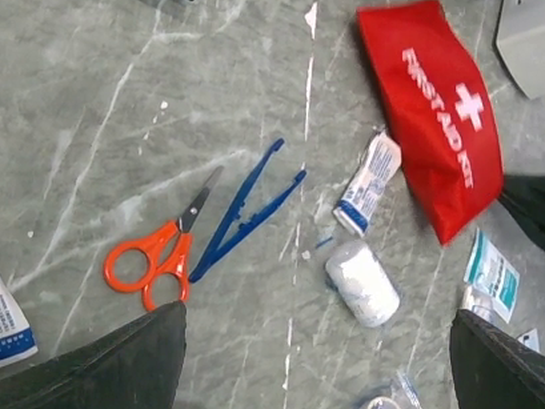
- What is the length of the red pouch at its widest or tallest, whichever is longer in centimetres?
- It comes to about 17.4 cm.
- How far is the red pouch from me, looking through this camera in centimetres?
- The camera is 39.1 cm from the red pouch.
- Distance of the white plaster packet at (x=381, y=161) from the lens in centimetres?
- Somewhere near 39.8 cm.
